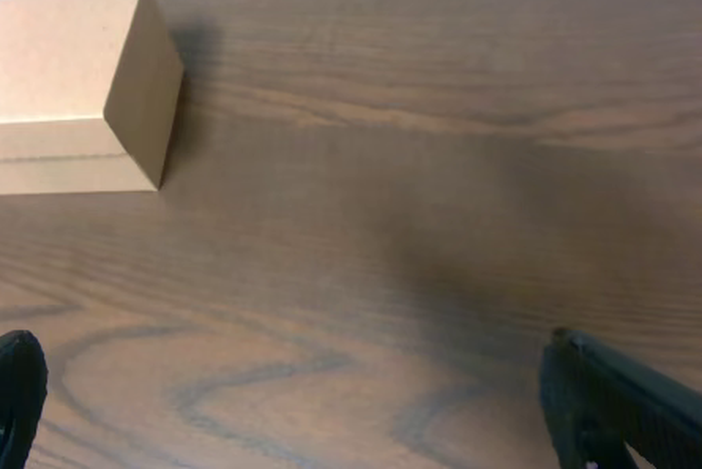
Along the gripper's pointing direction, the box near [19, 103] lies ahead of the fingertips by 252 millimetres.
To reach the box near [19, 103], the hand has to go left.
